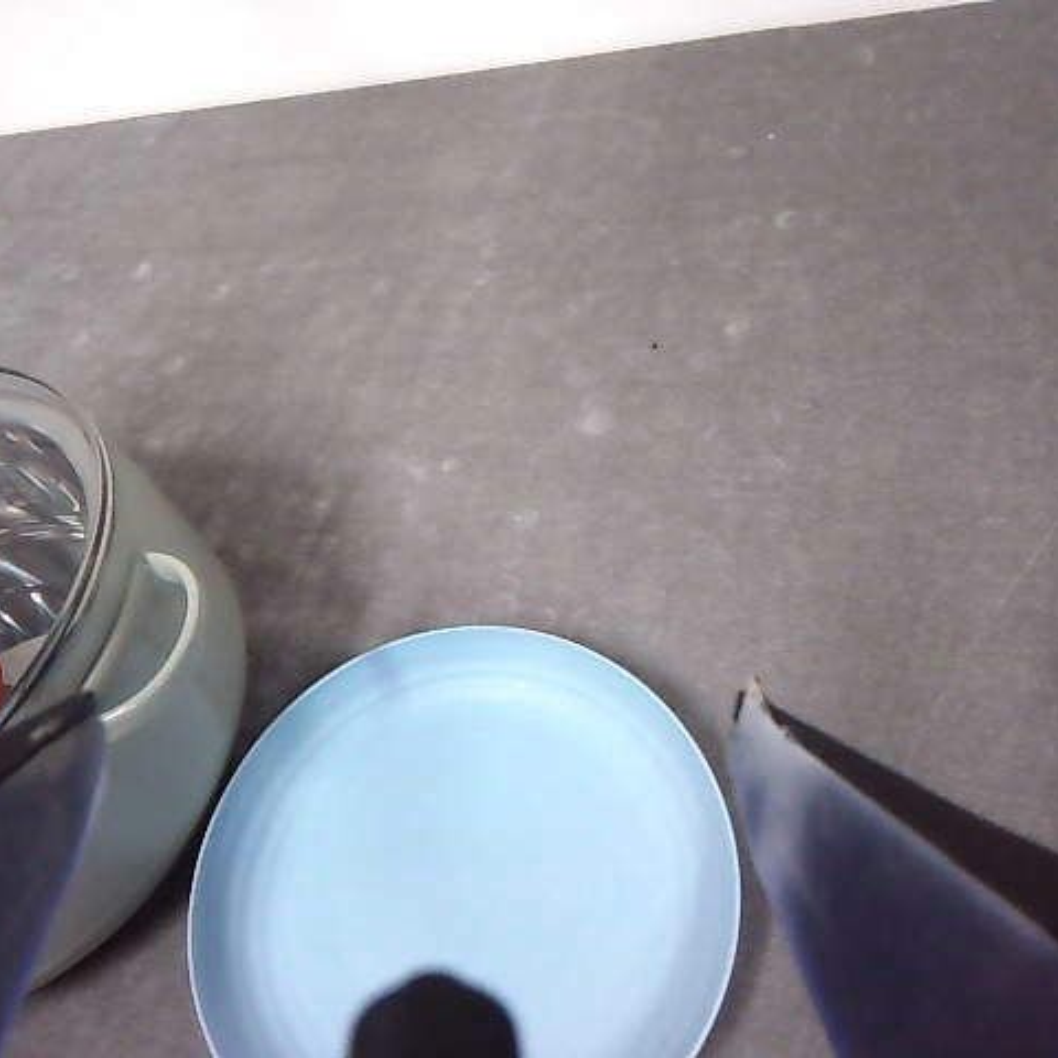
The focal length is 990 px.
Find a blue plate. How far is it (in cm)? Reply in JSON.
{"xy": [481, 805], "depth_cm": 38.5}
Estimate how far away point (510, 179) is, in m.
0.625
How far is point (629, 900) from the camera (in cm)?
34.9
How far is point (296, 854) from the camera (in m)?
0.394
